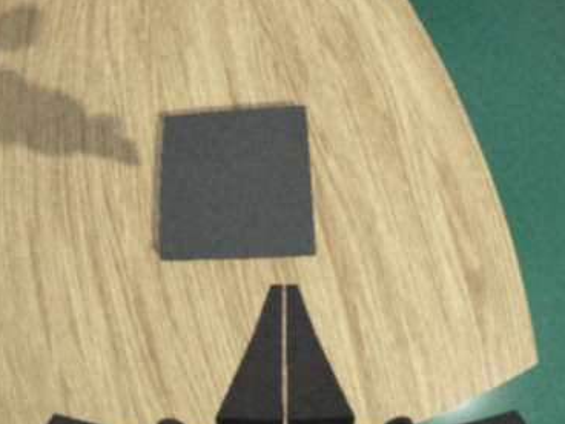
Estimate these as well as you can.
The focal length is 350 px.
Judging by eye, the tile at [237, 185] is 20cm from the camera.
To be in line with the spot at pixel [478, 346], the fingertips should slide 12cm to the right.
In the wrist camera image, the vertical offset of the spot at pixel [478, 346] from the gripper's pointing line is 8cm down.
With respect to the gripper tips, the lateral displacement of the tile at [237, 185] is 3cm to the left.
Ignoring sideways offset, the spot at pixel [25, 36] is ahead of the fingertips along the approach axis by 18cm.
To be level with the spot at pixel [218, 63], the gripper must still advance 15cm.
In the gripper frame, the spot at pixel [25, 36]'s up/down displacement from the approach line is 14cm up.
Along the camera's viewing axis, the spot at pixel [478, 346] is 19cm out.
